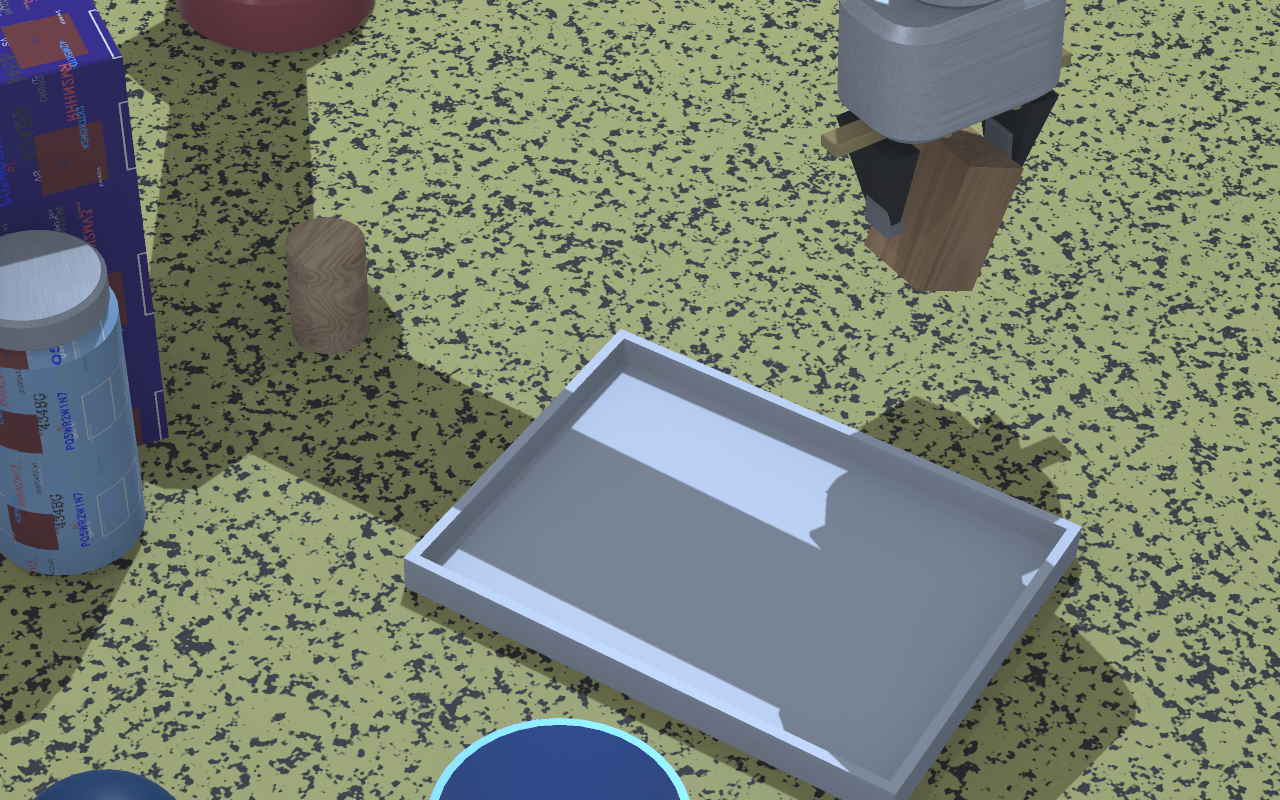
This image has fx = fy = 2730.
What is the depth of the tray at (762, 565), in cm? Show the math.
True size ≈ 22.0 cm
Edge pixels: (511, 444), (991, 677)
Size in the image = √((991 - 511)² + (677 - 444)²) = 534 px
Distance from the camera = focal length × true size / size in the image = 2730 × 22.0 / 534 = 112.5 cm
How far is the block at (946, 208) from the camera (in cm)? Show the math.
True size ≈ 6.7 cm
Edge pixels: (909, 283), (982, 136)
Size in the image = √((982 - 909)² + (283 - 136)²) = 164 px
Distance from the camera = focal length × true size / size in the image = 2730 × 6.7 / 164 = 111.5 cm
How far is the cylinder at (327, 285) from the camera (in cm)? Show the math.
True size ≈ 5.9 cm
Edge pixels: (324, 217), (330, 353)
Size in the image = √((330 - 324)² + (353 - 217)²) = 136 px
Distance from the camera = focal length × true size / size in the image = 2730 × 5.9 / 136 = 118.4 cm
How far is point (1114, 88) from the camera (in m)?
1.344
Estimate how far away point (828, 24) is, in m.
1.377
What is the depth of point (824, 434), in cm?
114.1
